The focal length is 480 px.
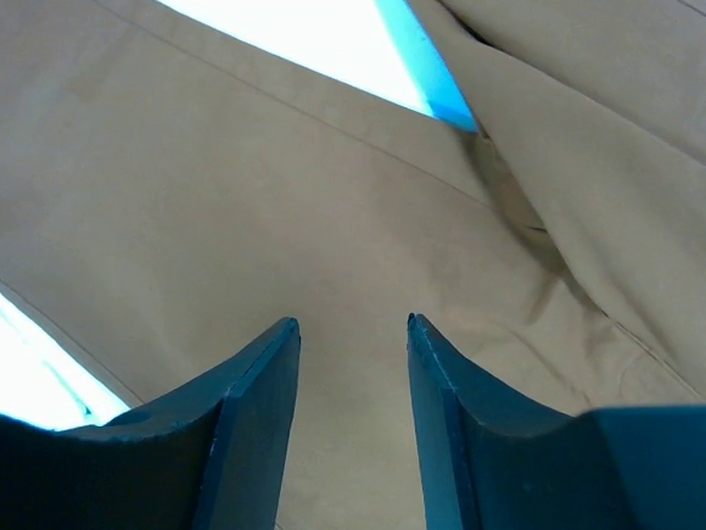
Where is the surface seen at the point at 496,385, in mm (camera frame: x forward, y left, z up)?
(90, -27, -23)

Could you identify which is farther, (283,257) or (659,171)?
(283,257)

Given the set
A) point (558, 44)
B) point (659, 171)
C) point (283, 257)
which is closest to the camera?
point (659, 171)

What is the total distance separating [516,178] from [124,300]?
24.9cm

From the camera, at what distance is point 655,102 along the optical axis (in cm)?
24.9

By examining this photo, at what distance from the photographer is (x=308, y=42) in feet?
0.933

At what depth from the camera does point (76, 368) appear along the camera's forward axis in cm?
32.7

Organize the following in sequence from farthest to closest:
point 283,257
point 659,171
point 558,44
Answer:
point 283,257 > point 558,44 > point 659,171

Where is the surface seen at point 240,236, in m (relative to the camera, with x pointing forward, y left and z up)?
(0.296, 0.068, 0.017)

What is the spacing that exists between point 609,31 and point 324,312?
221mm

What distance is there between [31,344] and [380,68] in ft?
0.963

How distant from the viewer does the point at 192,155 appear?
0.982ft

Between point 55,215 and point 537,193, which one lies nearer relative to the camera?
point 537,193

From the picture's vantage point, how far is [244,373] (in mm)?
98

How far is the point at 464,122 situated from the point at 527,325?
0.120 metres

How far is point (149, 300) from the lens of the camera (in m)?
0.309

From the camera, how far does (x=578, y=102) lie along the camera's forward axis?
21.5cm

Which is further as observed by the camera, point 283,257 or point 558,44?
point 283,257

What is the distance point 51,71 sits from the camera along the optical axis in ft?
1.025

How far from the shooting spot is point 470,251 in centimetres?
27.0

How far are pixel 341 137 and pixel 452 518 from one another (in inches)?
9.58

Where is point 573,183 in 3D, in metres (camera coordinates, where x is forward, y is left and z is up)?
(0.217, -0.102, 0.038)

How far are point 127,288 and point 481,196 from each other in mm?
227
